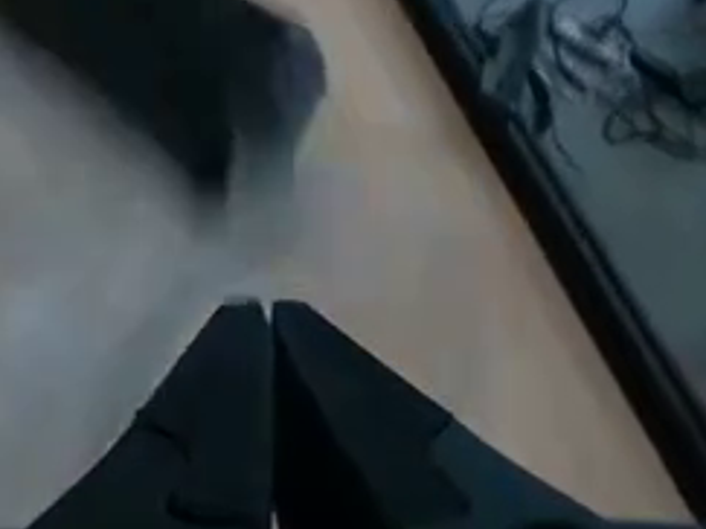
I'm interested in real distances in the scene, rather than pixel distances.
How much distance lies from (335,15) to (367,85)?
52mm

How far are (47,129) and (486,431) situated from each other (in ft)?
0.695

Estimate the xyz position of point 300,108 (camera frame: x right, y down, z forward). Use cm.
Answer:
(-2.2, -6.4, 39.0)

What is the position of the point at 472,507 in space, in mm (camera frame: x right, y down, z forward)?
(7, 15, 65)

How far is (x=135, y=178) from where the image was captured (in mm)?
372

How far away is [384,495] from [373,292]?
1.132 feet

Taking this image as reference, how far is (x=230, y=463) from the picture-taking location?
0.068m

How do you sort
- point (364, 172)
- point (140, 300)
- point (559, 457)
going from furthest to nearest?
point (364, 172)
point (559, 457)
point (140, 300)

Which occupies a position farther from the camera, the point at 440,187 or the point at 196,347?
the point at 440,187

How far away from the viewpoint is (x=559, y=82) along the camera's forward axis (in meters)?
2.117

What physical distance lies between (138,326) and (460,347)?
147mm

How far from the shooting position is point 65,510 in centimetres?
6.0

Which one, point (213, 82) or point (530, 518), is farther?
point (213, 82)

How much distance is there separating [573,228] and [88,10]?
1.361 feet

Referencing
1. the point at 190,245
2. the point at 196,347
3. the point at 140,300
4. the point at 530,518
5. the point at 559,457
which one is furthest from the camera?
the point at 559,457

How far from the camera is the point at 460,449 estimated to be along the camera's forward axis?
0.073m

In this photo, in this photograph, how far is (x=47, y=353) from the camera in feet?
1.012

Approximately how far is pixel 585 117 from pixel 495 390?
1.768 m

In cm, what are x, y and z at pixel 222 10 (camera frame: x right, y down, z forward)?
(-1.3, -2.5, 9.3)

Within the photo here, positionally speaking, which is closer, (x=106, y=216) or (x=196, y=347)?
(x=196, y=347)

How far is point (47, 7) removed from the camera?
0.311 feet

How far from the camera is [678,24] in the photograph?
8.563ft

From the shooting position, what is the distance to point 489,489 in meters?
0.067
